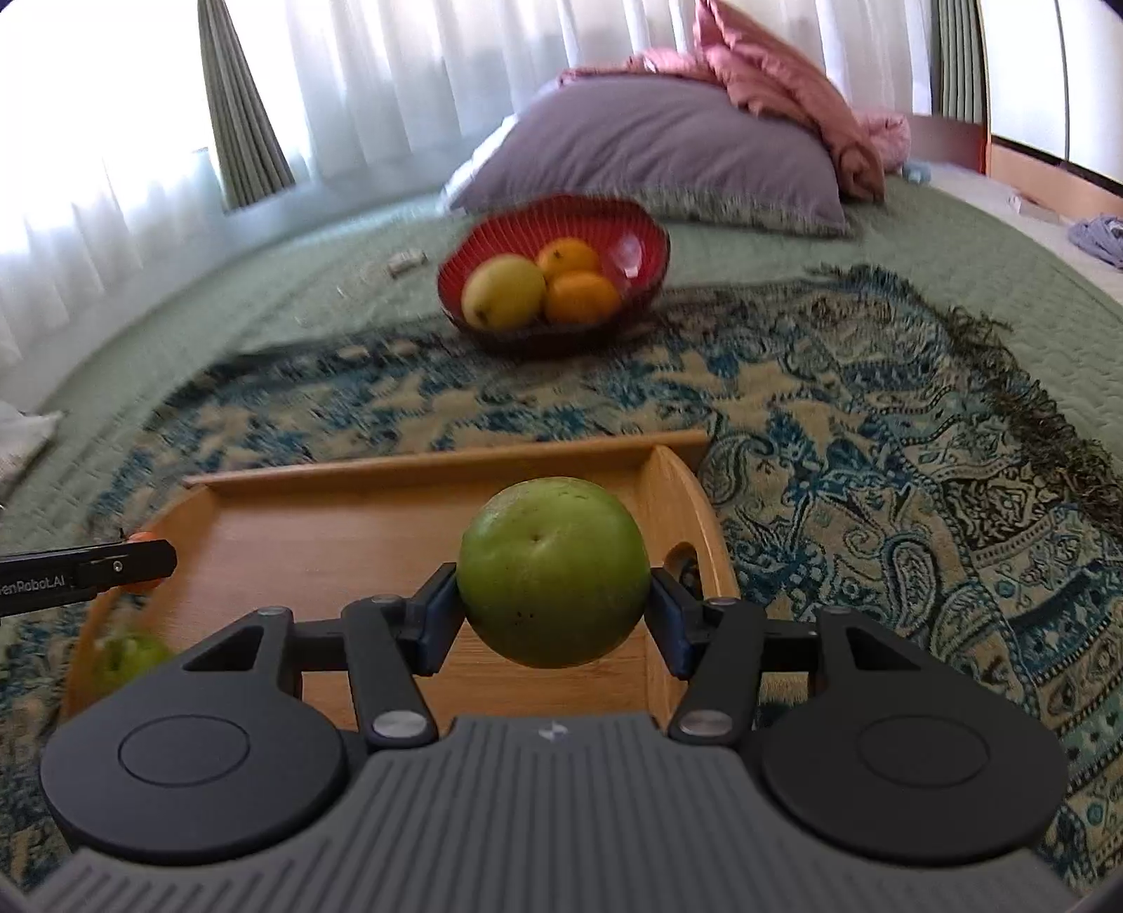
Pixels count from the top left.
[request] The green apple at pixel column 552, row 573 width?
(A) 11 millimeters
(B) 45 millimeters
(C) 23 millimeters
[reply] (B) 45 millimeters
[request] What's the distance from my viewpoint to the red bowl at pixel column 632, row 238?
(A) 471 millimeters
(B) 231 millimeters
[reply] (A) 471 millimeters
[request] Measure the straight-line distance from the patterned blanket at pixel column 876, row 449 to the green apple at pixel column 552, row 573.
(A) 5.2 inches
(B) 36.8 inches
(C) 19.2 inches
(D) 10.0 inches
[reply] (D) 10.0 inches
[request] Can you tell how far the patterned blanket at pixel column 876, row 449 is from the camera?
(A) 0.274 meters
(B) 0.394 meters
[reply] (A) 0.274 meters
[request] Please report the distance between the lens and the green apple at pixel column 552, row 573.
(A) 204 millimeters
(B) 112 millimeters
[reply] (B) 112 millimeters
